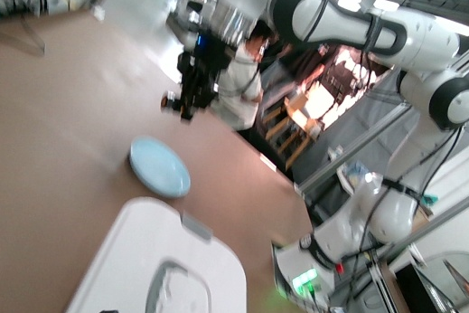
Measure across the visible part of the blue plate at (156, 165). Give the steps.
Real span: about 18.6 cm
Edge pixels: (133, 141), (185, 194)
Span in the image = sqrt((185 - 133)^2 + (194 - 141)^2) = 74 px
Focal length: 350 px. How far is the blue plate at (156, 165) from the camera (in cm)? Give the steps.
Depth = focal length * real span / span in the image = 350 * 18.6 / 74 = 88.0 cm
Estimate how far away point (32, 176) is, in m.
0.621
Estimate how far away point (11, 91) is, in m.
0.721
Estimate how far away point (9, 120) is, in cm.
66.7
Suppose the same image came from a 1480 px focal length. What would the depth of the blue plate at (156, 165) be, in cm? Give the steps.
Depth = focal length * real span / span in the image = 1480 * 18.6 / 74 = 372.0 cm
